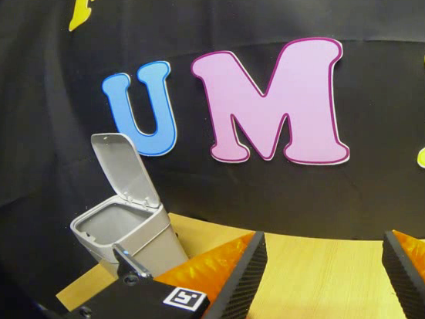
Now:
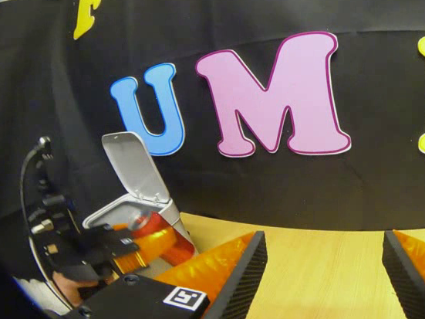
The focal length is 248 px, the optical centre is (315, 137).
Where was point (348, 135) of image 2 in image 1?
[347, 146]
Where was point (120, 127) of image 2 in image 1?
[111, 125]
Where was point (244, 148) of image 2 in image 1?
[239, 154]
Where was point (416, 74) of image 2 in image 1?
[420, 87]
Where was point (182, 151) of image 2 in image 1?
[173, 152]
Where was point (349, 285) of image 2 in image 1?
[341, 295]
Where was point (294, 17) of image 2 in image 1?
[298, 21]
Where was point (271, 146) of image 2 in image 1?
[267, 153]
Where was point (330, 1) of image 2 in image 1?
[337, 6]
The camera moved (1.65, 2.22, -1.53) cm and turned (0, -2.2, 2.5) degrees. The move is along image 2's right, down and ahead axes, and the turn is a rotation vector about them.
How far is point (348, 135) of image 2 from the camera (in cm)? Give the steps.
In image 1: (347, 146)
Lens distortion: small
Corrected for the turn = (347, 146) rotated by (0, 2.2, -2.5) degrees = (357, 144)
Parallax in x = 357 - 348 = 9 px, too small to triangulate
Estimated depth ~ 53.0 cm
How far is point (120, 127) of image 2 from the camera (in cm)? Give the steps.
In image 1: (111, 125)
Lens distortion: too large to triangulate
Estimated depth ~ 65.5 cm
